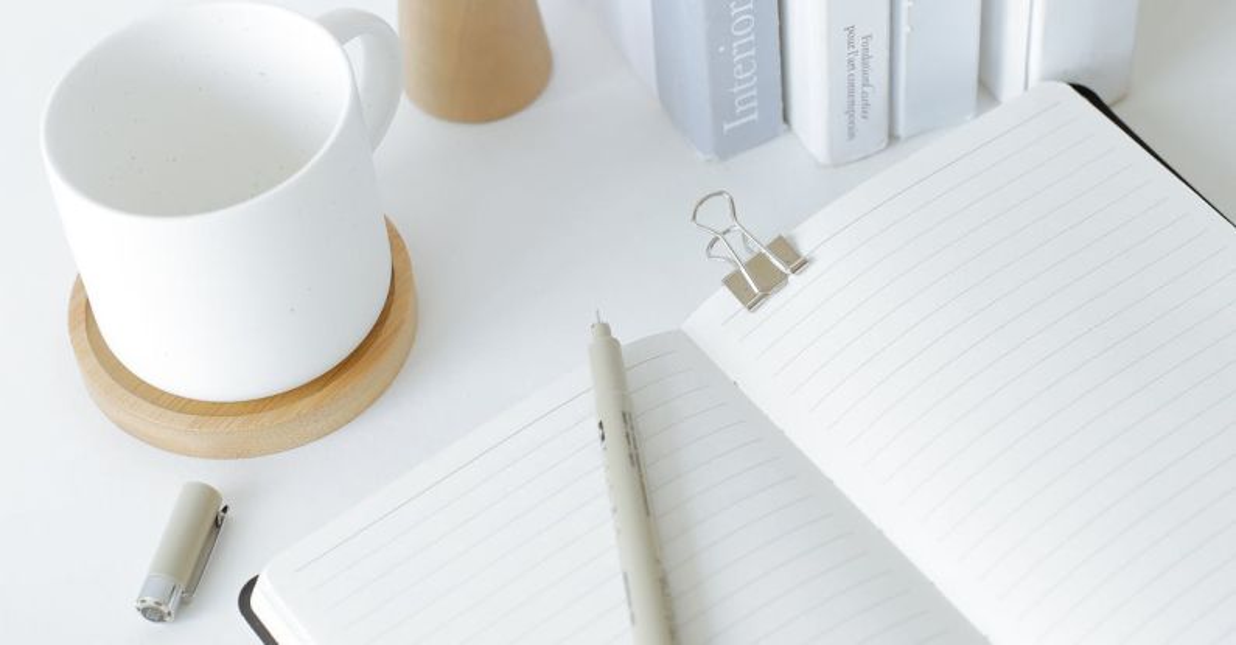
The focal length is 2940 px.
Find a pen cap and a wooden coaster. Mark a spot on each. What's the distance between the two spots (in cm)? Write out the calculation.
Pen cap: pixel (179, 550), depth ≈ 77.3 cm
Wooden coaster: pixel (252, 415), depth ≈ 79.5 cm
Offset in the image plane ≈ 3.8 cm
Depth offset = 79.5 - 77.3 = 2.2 cm
Total distance = √(offset in the image plane² + depth offset²) = √(3.8² + 2.2²) = 4.4 cm
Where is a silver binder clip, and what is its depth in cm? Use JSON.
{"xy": [757, 257], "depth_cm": 77.4}
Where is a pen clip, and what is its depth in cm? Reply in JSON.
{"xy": [204, 555], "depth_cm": 78.0}
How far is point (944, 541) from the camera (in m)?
0.73
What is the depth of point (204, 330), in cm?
76.5
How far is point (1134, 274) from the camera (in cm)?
76.6
